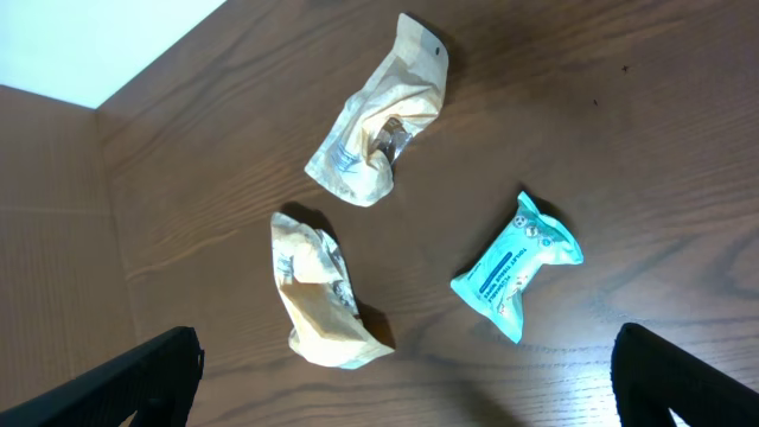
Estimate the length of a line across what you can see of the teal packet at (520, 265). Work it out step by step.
True span ~ 11.0 cm
Endpoints: (482, 313), (556, 220)
Span in pixels = sqrt((556 - 482)**2 + (313 - 220)**2) = 119 px
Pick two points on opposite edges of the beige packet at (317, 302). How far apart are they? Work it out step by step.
True span ~ 20.8 cm
Endpoints: (272, 218), (352, 368)
Span in pixels = sqrt((352 - 272)**2 + (368 - 218)**2) = 170 px
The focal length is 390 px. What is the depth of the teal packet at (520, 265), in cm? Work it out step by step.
Depth = focal length * true span / span in pixels = 390 * 11.0 / 119 = 36.1 cm
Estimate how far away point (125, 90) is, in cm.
70.7
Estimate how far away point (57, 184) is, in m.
0.650
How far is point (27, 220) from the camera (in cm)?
59.9
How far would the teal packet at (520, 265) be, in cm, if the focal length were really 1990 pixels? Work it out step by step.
Depth = focal length * true span / span in pixels = 1990 * 11.0 / 119 = 183.9 cm
